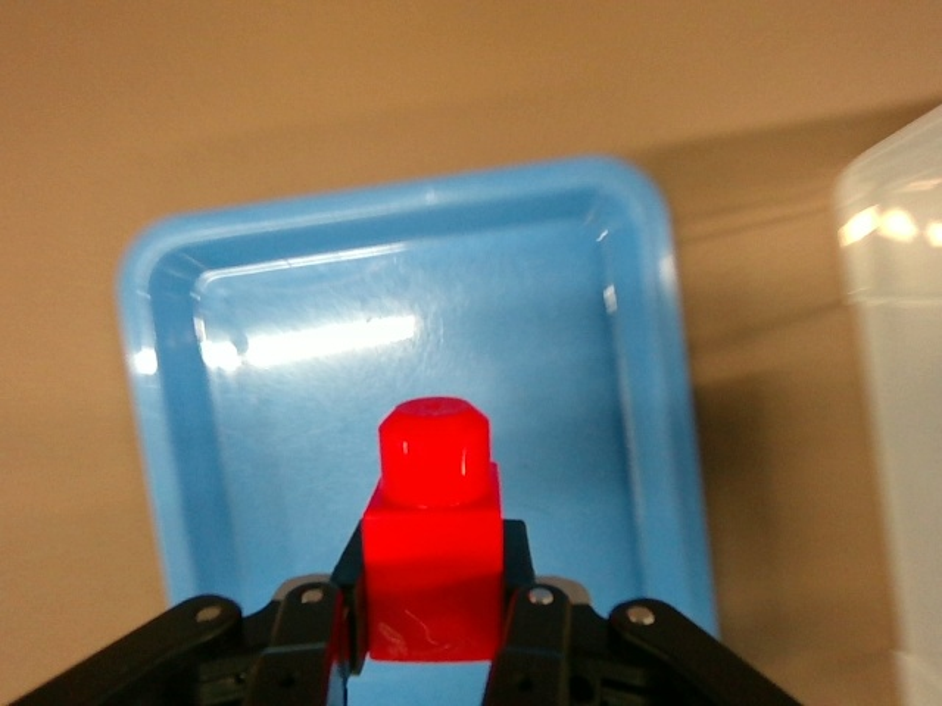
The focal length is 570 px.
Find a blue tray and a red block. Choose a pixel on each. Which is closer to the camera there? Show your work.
Blue tray: pixel (511, 290), depth ≈ 29.1 cm
Red block: pixel (433, 525), depth ≈ 12.5 cm
Depths: 12.5 < 29.1
Closer: red block
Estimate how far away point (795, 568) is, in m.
0.300
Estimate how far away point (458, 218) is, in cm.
27.6
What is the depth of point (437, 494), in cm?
12.8
